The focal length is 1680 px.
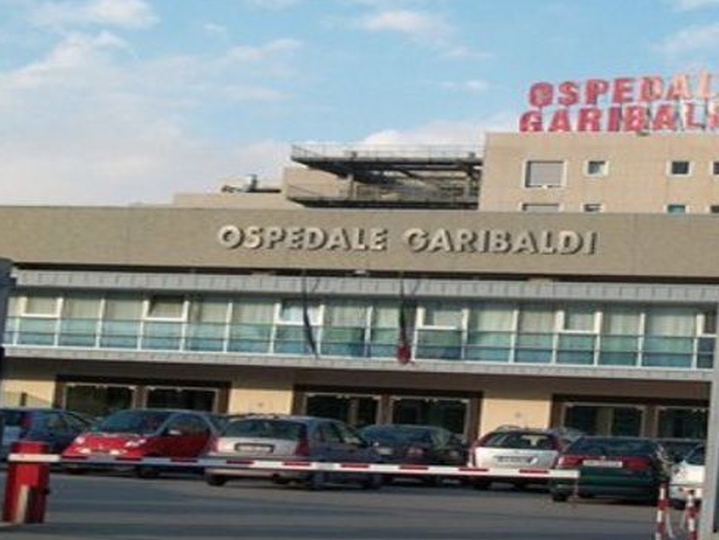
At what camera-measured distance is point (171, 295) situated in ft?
192

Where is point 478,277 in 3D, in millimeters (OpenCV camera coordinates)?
(4266, 263, 60082)

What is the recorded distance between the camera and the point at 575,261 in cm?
5879

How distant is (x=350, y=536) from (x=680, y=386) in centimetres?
3573

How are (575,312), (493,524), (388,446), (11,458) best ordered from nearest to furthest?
(11,458)
(493,524)
(388,446)
(575,312)

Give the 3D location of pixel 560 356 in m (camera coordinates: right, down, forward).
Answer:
(6.53, 2.81, 54.33)

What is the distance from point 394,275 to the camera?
60.3 meters

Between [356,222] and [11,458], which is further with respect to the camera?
[356,222]

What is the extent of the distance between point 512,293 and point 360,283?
511 cm

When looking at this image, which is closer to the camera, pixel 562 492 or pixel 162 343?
pixel 562 492

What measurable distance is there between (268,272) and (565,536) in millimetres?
40596

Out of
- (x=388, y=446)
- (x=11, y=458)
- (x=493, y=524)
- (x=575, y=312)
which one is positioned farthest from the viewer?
(x=575, y=312)

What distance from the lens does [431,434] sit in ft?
125

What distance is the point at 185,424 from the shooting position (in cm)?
3393

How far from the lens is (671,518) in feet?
85.5

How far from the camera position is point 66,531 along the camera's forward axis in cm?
1847

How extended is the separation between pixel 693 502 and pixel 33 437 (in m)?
19.5

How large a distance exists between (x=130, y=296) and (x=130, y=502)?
35164 mm

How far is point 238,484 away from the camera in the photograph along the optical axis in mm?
31191

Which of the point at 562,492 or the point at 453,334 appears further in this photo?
the point at 453,334

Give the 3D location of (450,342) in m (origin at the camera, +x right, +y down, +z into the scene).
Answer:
(3.01, 2.38, 55.34)

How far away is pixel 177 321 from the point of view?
5799cm

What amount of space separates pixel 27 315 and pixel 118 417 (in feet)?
89.5
